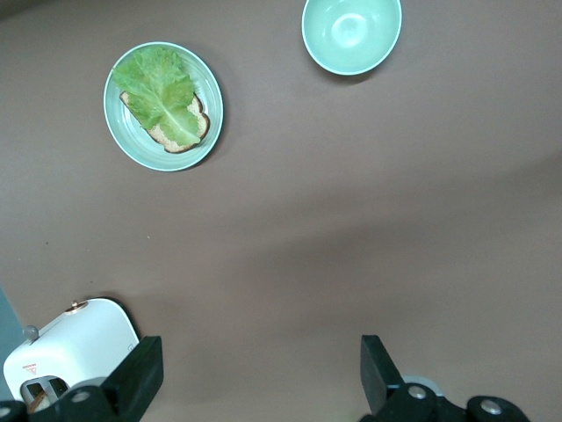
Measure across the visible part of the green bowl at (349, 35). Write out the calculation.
Actual size ≈ 13.0 cm
Edges: (303, 37), (398, 37)
Size in pixels = 398 - 303 = 95 px
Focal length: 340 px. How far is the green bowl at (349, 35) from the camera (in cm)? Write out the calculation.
Depth = focal length * actual size / size in pixels = 340 * 13.0 / 95 = 46.5 cm
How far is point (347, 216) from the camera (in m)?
0.580
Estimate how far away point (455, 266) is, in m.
0.582
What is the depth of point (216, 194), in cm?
59.6
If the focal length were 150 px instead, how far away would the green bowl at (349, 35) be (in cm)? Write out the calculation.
Depth = focal length * actual size / size in pixels = 150 * 13.0 / 95 = 20.5 cm
